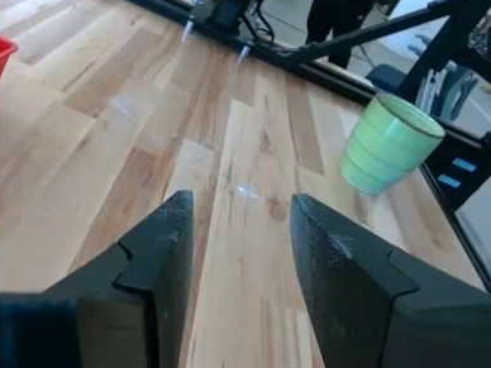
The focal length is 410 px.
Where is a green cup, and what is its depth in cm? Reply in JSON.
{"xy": [397, 134], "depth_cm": 45.1}
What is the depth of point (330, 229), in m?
0.085
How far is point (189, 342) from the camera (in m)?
0.254
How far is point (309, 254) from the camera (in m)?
0.094
